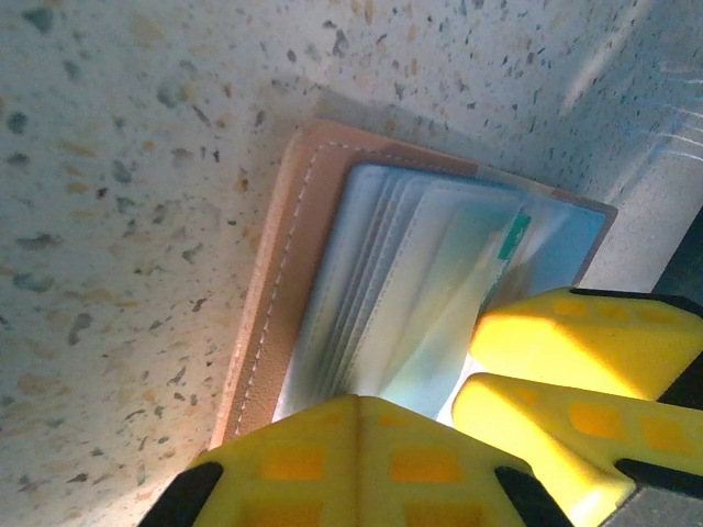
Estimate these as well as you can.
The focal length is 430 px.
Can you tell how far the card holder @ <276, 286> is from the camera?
approx. 3 inches
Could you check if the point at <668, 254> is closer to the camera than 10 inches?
no
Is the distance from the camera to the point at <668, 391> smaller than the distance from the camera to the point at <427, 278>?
no
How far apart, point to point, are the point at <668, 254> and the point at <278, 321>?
approx. 22 inches
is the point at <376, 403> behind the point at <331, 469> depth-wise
yes
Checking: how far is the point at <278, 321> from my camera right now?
approx. 3 inches
